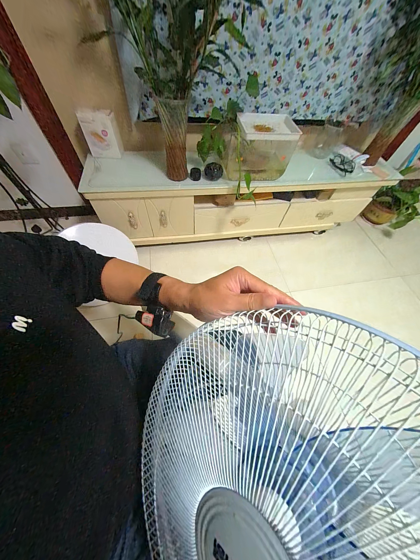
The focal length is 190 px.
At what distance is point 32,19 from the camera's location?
71.7 centimetres

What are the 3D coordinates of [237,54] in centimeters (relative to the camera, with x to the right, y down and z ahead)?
(11.4, -94.6, 78.0)

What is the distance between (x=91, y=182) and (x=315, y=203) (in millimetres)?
1244

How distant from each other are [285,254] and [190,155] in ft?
3.024

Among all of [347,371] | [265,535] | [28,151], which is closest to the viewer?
[265,535]

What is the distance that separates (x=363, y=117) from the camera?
1.071m

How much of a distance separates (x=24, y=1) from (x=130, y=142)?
0.496 m

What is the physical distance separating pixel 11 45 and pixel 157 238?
897 millimetres

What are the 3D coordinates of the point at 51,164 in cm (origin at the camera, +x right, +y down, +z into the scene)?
(-89.8, -65.9, 105.6)

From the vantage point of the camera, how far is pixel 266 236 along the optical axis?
1.328 meters

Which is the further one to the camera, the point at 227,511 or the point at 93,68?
the point at 93,68

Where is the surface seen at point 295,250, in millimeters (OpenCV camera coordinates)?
(646, -222, 1411)

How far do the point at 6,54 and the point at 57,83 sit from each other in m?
0.191

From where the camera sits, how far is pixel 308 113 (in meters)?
1.002

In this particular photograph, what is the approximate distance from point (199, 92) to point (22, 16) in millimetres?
714

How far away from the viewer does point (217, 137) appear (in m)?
0.860

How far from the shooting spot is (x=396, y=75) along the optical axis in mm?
876

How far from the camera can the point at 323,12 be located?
2.390 feet

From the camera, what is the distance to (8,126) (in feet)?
2.934

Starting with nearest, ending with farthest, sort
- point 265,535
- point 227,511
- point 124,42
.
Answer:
point 265,535 → point 227,511 → point 124,42

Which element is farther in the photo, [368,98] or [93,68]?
[368,98]

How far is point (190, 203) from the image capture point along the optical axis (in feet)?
3.195

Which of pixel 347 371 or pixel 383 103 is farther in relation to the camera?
pixel 383 103
